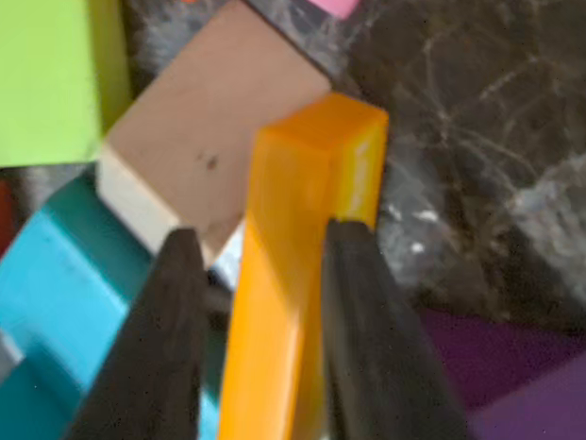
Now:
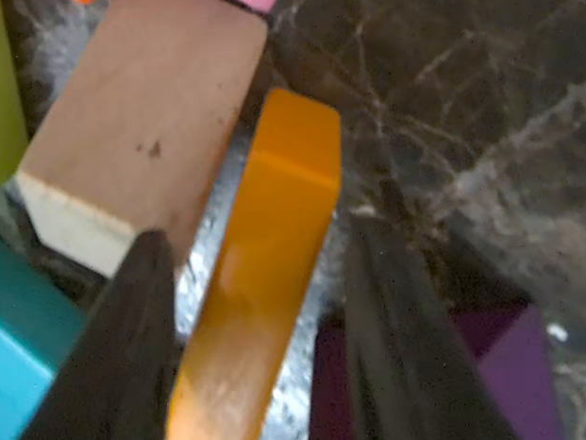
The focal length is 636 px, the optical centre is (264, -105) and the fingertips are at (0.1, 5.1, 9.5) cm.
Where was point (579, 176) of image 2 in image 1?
out of view
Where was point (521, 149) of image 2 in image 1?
[581, 173]
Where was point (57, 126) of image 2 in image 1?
[139, 117]
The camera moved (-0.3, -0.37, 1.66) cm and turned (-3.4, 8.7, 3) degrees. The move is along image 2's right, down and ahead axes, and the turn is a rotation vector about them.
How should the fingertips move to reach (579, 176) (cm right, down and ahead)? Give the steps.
In image 1: out of view, so can't triangulate
Estimated depth ≈ 11.5 cm
Right of the camera ≈ 5.7 cm
Down from the camera ≈ 4.7 cm
Offset = (right, down, depth) - fingertips = (5.7, 4.7, 11.5) - (0.1, 5.1, 9.5) = (5.6, -0.4, 2.0) cm
Is that point where the fingertips would close? no
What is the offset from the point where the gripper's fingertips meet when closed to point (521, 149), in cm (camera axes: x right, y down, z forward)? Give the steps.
In image 1: (581, 173)
Lens distortion: small
With the camera's turn undone = (581, 173) rotated by (3.4, -8.7, -3) degrees = (474, 101)
Shift in y = 101 - 149 = -48 px
Pixels from centre = 101 - (-105) = 206 px
Depth = (focal length × move down - pixels from centre × move ahead) / shift = (636 × (-0.37) - 206 × 1.66) / (-48) = (-235.32 - 341.96) / (-48) = -577.28 / (-48) = 12.0 cm
Right of the camera ≈ 4.9 cm
Down from the camera ≈ 4.5 cm
Offset = (right, down, depth) - fingertips = (4.9, 4.5, 12.0) - (0.1, 5.1, 9.5) = (4.8, -0.6, 2.5) cm
Is that point where the fingertips would close? no
